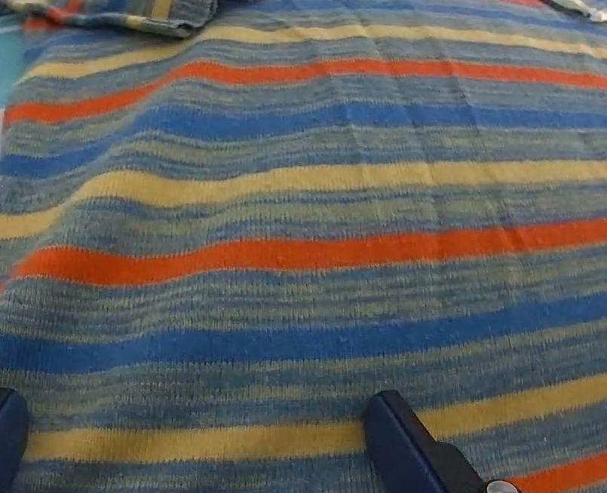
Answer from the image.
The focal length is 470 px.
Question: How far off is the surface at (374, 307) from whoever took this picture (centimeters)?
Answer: 12.3 cm

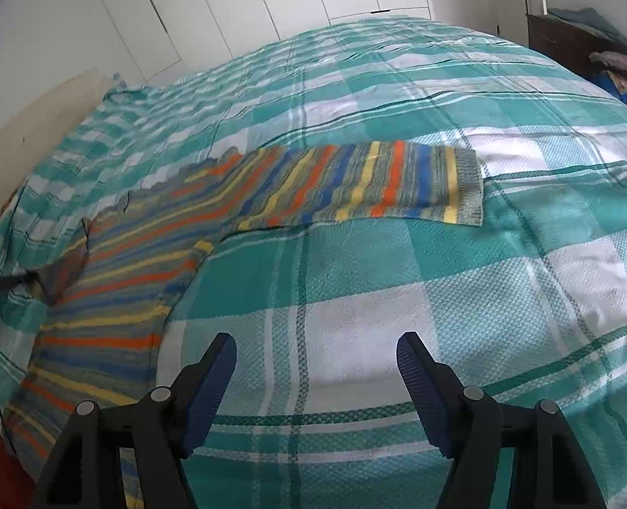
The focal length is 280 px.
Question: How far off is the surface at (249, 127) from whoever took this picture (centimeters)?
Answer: 41.7 cm

